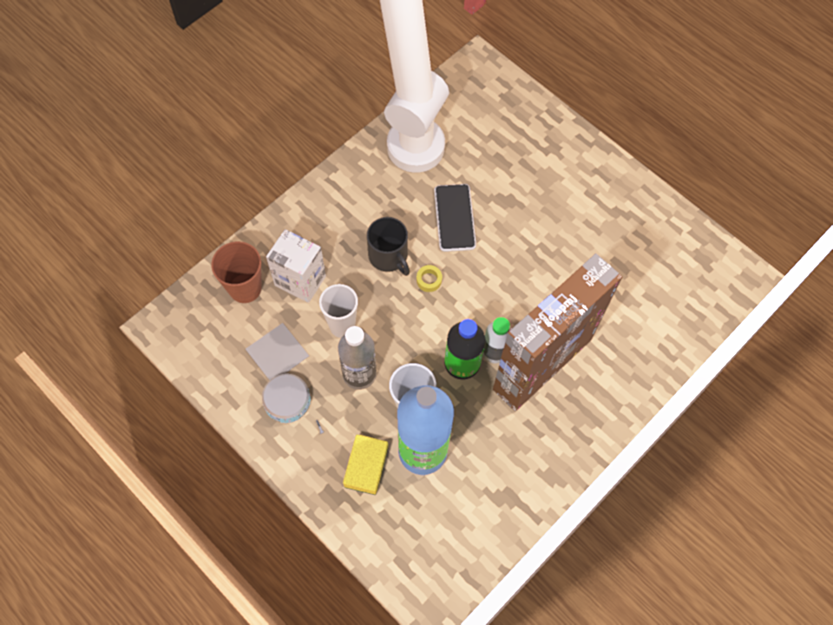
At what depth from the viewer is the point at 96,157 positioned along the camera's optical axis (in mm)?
2772

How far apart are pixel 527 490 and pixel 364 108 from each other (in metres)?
1.551

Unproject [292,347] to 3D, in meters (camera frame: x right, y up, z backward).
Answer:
(-0.232, -0.066, -1.761)

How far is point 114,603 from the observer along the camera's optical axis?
89.46 inches

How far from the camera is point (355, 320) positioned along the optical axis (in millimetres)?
1739

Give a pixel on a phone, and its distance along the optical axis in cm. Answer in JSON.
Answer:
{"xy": [455, 218], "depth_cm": 186.8}

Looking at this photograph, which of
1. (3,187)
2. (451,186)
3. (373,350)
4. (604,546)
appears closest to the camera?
(373,350)

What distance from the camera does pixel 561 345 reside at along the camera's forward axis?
5.121ft

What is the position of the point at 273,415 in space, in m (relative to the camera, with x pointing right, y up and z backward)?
(-0.255, -0.183, -1.677)

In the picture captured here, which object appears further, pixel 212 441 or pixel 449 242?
pixel 212 441

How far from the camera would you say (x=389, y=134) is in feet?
6.279

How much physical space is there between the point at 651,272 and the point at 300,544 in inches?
43.70

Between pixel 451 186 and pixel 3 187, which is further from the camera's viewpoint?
pixel 3 187

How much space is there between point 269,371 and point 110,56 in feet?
5.341

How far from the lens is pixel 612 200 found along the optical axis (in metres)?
1.898

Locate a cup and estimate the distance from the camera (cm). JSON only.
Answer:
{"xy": [239, 270], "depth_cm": 180.4}

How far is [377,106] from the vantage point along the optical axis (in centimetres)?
285.6

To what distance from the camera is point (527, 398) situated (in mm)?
1706

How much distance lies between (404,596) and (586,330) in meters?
0.551
